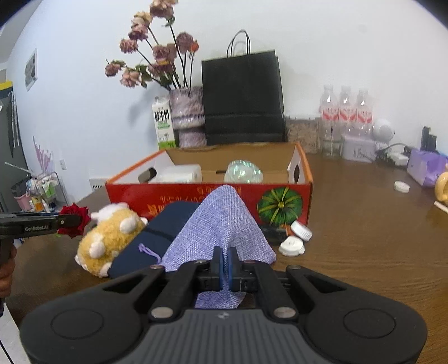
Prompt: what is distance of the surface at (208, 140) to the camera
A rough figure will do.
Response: approx. 692 millimeters

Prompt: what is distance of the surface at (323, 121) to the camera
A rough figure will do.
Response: approx. 549 millimeters

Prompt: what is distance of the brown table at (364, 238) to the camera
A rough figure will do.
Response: approx. 237 millimeters

